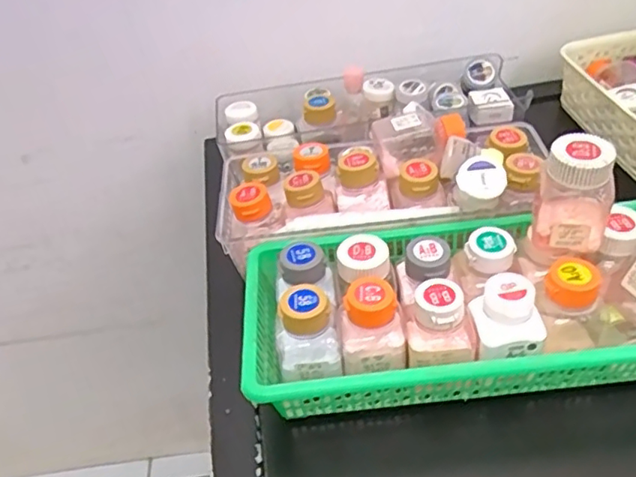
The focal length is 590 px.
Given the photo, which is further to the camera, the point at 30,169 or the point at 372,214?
the point at 30,169

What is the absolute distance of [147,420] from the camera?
3.359 feet

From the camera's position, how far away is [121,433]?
1.036 meters

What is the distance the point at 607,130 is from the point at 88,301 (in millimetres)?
701

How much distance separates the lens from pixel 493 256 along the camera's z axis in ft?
1.256

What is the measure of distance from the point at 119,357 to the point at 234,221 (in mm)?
559

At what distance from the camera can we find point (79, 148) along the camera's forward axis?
26.17 inches

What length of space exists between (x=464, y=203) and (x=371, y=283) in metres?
0.113

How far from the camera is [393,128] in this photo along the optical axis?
477mm

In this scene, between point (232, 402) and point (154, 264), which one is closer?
point (232, 402)

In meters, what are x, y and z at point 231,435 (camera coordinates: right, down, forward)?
(-0.055, 0.125, 0.375)

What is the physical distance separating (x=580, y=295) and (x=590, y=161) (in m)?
0.081

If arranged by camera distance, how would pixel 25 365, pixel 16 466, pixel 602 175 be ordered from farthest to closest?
pixel 16 466 > pixel 25 365 > pixel 602 175

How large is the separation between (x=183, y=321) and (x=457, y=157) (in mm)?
571

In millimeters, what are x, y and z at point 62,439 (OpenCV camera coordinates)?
(-438, 345, 1009)

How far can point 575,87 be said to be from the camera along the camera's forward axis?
1.999 ft

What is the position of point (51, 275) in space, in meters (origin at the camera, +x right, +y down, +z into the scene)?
(-0.369, 0.051, 0.815)

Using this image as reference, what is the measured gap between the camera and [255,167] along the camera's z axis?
483 millimetres

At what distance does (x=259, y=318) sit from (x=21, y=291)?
0.587 metres

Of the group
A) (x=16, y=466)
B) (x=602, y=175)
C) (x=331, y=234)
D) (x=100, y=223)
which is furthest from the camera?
(x=16, y=466)

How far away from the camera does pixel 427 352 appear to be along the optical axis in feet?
1.179

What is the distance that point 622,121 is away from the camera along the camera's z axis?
53.3cm

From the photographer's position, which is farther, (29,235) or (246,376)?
(29,235)
